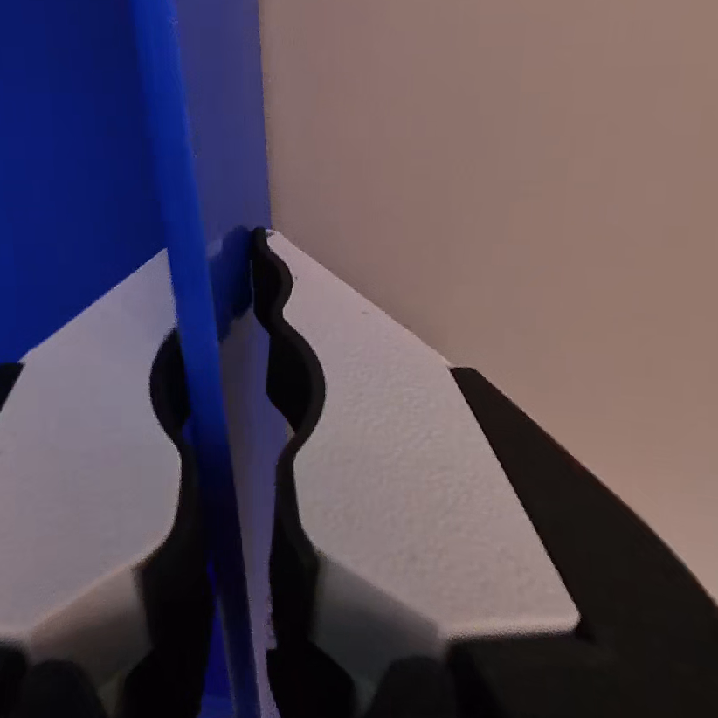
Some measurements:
### Distance of the point at 189,695 from the lens in cm? Just the number.
16.6

### Range to the point at 495,80 in cm? Just the number.
16.2

### I'd like the distance from the camera to the point at 680,420. Measure in cm. Just the number.
20.7

### Pick the farther one: the point at 659,155 or the point at 704,537.
point at 704,537

### Depth estimate for the point at 359,243, please. Measure in cm. Just the number.
18.5

